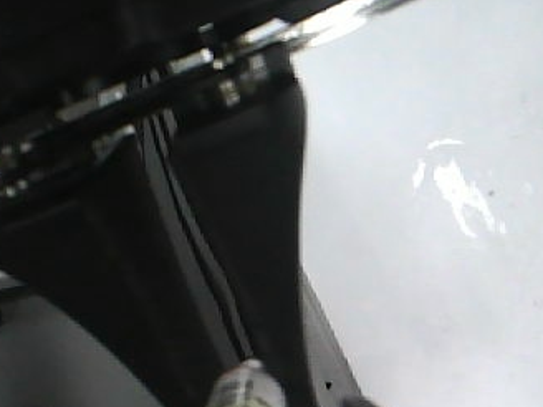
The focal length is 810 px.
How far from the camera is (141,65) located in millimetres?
126

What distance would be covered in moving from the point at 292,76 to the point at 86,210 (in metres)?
0.040

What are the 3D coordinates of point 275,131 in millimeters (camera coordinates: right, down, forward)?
(1, -12, 132)

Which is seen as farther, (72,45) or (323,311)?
(323,311)

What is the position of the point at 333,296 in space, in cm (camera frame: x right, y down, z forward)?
(2.7, 4.1, 35.5)

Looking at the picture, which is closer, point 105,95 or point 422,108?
point 105,95

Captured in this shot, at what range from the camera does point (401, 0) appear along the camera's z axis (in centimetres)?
13.7

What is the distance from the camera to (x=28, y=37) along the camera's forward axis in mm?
118

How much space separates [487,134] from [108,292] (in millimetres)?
233

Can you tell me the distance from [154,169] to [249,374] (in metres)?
0.039

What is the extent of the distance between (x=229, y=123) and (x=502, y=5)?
0.253 m

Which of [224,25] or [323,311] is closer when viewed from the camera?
[224,25]

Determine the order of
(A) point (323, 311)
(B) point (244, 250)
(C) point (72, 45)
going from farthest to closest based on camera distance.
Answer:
(A) point (323, 311) > (B) point (244, 250) > (C) point (72, 45)

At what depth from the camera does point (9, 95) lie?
123 millimetres

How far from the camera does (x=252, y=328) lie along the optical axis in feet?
0.468

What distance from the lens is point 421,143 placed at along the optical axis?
0.353m

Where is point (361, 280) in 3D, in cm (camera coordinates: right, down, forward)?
(3.8, 3.3, 34.8)

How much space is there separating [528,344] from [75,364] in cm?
101.5

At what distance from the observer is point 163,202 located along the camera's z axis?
5.29 inches

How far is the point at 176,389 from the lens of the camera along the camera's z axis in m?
0.145

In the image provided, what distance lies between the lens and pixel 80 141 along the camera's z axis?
0.132 metres

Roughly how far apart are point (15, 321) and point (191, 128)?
122.6cm

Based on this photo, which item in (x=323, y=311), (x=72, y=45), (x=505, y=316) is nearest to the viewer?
(x=72, y=45)
